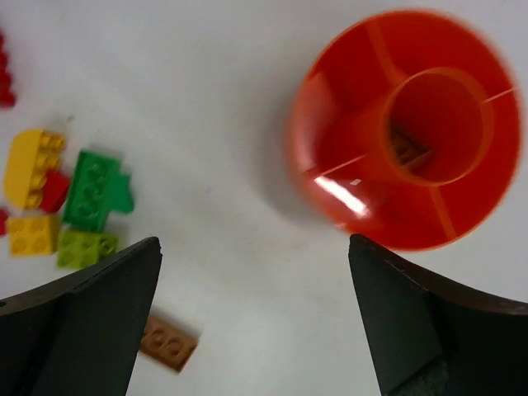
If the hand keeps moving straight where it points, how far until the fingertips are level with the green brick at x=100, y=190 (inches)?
3.8
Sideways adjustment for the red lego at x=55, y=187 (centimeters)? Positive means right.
-16.2
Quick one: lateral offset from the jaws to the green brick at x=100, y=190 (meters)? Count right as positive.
-0.130
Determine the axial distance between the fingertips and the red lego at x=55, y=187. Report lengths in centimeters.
9.3
